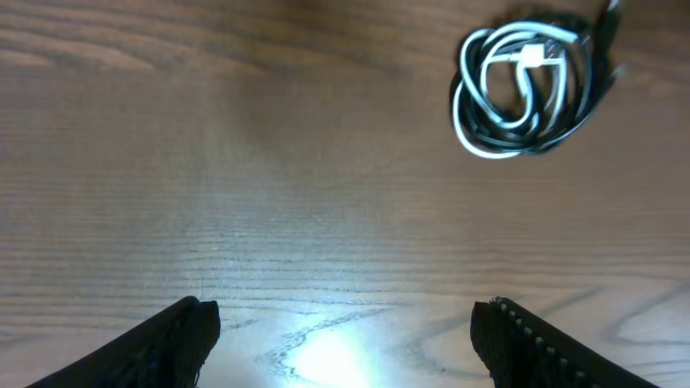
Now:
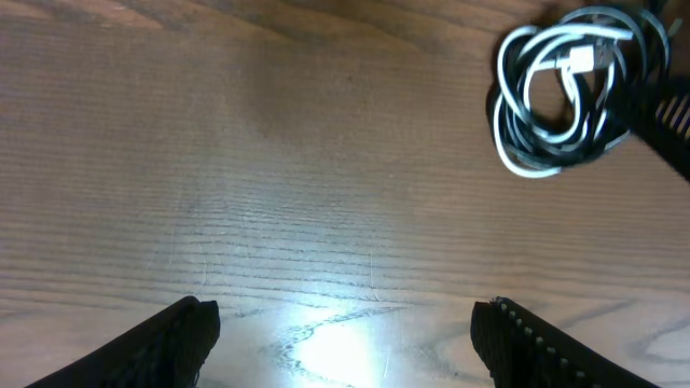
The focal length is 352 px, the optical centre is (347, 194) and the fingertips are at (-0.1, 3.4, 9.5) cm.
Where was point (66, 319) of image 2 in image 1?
[67, 342]
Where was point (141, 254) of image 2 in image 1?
[140, 274]
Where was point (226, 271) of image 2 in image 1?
[221, 284]
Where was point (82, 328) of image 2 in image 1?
[83, 348]
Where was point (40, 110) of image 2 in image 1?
[45, 146]
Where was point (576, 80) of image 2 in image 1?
[528, 74]
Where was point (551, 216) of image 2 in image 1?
[516, 214]
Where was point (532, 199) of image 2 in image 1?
[497, 200]
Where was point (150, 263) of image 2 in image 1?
[148, 282]
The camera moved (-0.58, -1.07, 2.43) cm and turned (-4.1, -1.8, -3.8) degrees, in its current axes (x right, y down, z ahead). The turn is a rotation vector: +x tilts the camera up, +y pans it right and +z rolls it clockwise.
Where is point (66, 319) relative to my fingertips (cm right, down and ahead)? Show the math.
In image 1: (67, 342)
Lens distortion: small
Without the rotation = (67, 342) rotated by (4.1, 1.8, 3.8) degrees = (83, 293)
Parallax in y = 293 - 319 = -26 px
Pixels from centre = 293 - 194 = 99 px
Depth = (focal length × move down - pixels from centre × move ahead) / parallax = (352 × (-1.07) - 99 × 2.43) / (-26) = (-376.64 - 240.57) / (-26) = -617.21 / (-26) = 23.7 cm
Right of the camera ≈ -19.2 cm
Down from the camera ≈ 8.6 cm
From the fingertips = (right, down, depth) - fingertips = (-19.2, 8.6, 23.7) - (-0.1, 3.4, 9.5) = (-19.1, 5.2, 14.2) cm
Between the fingers? no
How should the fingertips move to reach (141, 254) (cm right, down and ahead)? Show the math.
In image 1: (140, 274)
Lens distortion: small
Without the rotation = (140, 274) rotated by (4.1, 1.8, 3.8) degrees = (153, 234)
Parallax in y = 234 - 254 = -20 px
Pixels from centre = 234 - 194 = 40 px
Depth = (focal length × move down - pixels from centre × move ahead) / parallax = (352 × (-1.07) - 40 × 2.43) / (-20) = (-376.64 - 97.2) / (-20) = -473.84 / (-20) = 23.7 cm
Right of the camera = (x - centre x) × depth / focal length = (141 - 347) × 23.7 / 352 = -13.9 cm
Down from the camera = (y - centre y) × depth / focal length = (254 - 194) × 23.7 / 352 = 4.0 cm
From the fingertips = (right, down, depth) - fingertips = (-13.9, 4.0, 23.7) - (-0.1, 3.4, 9.5) = (-13.8, 0.6, 14.2) cm
Between the fingers? no
